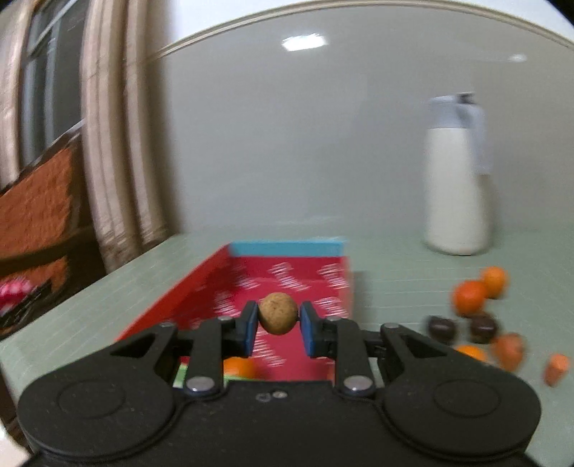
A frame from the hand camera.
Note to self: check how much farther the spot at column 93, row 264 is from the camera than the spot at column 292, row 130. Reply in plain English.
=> Estimated 10.8 cm.
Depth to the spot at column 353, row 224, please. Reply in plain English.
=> 55.6 cm, roughly.
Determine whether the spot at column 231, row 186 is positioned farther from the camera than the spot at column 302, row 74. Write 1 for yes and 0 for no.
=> 1
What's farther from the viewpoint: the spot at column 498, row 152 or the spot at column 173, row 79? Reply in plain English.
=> The spot at column 173, row 79 is farther.
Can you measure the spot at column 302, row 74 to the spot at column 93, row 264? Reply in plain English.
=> 74.9 cm or so.
